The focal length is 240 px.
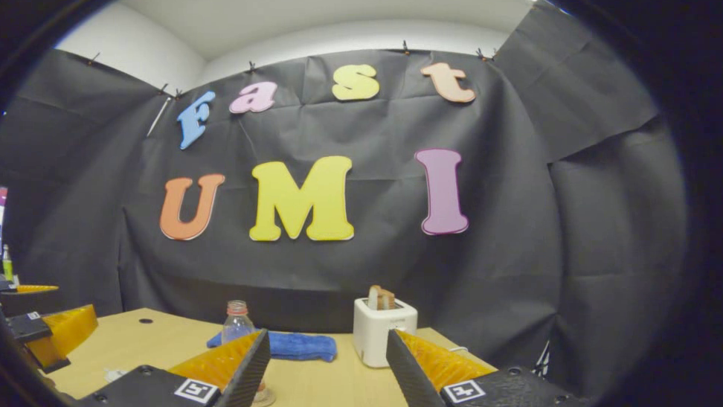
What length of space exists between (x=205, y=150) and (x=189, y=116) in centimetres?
48.3

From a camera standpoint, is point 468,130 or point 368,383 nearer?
point 368,383

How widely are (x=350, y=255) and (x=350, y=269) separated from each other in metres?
0.05

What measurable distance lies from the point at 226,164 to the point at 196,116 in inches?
23.86

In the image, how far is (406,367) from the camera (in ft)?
0.30

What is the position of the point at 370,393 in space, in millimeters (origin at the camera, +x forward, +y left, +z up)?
(326, -36, -418)

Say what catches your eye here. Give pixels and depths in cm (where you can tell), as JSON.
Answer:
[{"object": "bottle", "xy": [236, 323], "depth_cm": 28.3}, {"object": "toaster", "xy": [384, 329]}]

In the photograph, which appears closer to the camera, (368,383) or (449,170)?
(368,383)

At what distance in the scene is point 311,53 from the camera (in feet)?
4.43

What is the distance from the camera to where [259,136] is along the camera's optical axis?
0.95 metres

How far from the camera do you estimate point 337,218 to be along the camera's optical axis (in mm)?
766

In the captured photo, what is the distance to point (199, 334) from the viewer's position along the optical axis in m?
0.53

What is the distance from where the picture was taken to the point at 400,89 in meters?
0.98

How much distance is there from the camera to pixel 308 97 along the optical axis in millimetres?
1022

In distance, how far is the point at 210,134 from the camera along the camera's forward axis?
1007 mm

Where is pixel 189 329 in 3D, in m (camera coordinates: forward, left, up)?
(0.550, 0.584, -0.481)

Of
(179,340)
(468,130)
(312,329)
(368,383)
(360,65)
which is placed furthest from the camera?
(360,65)

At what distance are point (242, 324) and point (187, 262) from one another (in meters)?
0.68
